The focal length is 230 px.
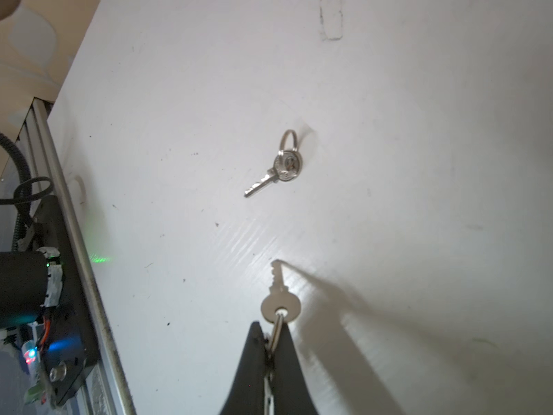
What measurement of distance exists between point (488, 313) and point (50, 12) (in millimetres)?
555

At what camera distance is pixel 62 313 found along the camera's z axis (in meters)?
0.208

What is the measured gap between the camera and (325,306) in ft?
0.368

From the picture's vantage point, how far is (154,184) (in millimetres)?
188

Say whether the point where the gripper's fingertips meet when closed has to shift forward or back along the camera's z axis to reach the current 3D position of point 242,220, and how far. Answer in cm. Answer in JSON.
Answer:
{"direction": "forward", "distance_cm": 4.6}

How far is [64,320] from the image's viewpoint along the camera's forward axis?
8.07 inches

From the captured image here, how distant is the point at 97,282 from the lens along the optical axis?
212mm

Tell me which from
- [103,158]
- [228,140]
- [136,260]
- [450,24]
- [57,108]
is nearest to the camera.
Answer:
[450,24]

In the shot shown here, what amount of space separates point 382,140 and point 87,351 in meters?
0.256

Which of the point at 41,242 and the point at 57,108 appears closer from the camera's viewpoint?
the point at 41,242

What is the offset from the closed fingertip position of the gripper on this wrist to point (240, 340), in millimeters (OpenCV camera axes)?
(-17, 22, 37)

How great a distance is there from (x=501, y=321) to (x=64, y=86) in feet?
1.601

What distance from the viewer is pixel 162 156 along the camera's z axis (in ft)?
0.615

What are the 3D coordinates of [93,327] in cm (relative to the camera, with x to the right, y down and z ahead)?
(-15.9, 9.7, 19.9)

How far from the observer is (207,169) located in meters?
0.160

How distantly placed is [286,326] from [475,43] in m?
0.131

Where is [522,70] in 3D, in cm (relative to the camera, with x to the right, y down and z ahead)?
(9.2, -4.8, 8.8)

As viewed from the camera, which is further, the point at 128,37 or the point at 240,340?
the point at 128,37

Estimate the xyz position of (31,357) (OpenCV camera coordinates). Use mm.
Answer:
(-229, 130, 214)

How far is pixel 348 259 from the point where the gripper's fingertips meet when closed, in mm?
47

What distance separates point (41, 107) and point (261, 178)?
0.453m

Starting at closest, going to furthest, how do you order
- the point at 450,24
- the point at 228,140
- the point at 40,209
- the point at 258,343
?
1. the point at 258,343
2. the point at 450,24
3. the point at 228,140
4. the point at 40,209

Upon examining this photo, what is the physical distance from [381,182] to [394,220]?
0.054 feet

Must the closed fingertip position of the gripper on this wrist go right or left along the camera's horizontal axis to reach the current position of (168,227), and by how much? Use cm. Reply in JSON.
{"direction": "left", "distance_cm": 7.7}

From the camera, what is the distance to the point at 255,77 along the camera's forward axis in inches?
5.87

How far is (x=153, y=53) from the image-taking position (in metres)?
0.214

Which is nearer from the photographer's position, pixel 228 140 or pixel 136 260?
pixel 228 140
